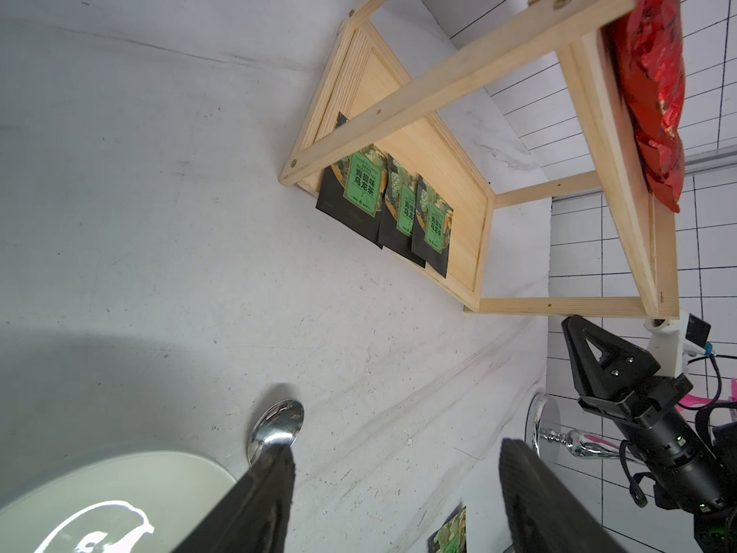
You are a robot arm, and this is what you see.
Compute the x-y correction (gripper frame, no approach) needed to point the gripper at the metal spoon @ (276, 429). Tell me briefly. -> Move 7.9 cm left and 10.0 cm down.
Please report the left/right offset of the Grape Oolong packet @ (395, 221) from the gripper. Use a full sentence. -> The lateral move that lines the hand up with the Grape Oolong packet @ (395, 221) is 0.8 cm right.
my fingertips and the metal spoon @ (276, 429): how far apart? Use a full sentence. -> From the end effector fingertips to the metal spoon @ (276, 429) it is 15.5 cm.
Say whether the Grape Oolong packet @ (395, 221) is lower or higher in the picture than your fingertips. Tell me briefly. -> In the picture, the Grape Oolong packet @ (395, 221) appears higher than the fingertips.
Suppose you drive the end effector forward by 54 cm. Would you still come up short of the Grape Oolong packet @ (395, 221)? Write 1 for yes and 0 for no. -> 0
